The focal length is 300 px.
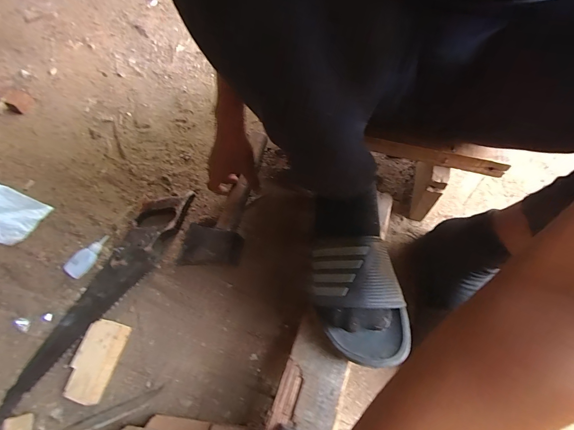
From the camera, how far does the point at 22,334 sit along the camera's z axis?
0.454m

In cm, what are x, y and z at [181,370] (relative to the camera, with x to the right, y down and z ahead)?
(-15.3, 22.4, 43.3)

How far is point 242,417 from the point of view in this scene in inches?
15.77

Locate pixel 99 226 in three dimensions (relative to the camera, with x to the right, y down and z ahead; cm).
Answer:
(-34.3, 2.1, 55.0)

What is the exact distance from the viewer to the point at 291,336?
43.8 centimetres

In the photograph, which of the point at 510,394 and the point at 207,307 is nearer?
the point at 510,394

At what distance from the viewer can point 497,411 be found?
151 millimetres

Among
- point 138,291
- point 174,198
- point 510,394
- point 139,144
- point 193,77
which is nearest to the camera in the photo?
point 510,394

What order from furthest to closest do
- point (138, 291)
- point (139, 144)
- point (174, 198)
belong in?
point (139, 144)
point (174, 198)
point (138, 291)

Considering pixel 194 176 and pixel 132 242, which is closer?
pixel 132 242

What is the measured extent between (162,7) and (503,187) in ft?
3.441

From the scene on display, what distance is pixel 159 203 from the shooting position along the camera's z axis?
0.560m

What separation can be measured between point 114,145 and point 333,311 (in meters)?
0.579

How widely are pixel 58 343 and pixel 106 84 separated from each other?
610mm

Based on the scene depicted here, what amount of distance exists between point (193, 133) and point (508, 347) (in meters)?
0.647

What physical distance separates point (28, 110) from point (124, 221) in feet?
1.347

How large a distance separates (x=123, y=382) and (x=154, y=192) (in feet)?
1.064

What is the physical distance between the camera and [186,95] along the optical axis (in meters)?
0.719

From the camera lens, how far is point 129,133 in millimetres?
662

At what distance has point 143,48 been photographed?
83.6 centimetres

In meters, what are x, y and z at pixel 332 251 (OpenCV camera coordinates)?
(0.054, 0.044, 0.361)

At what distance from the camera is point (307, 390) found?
331mm

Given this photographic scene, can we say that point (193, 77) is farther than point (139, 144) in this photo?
Yes
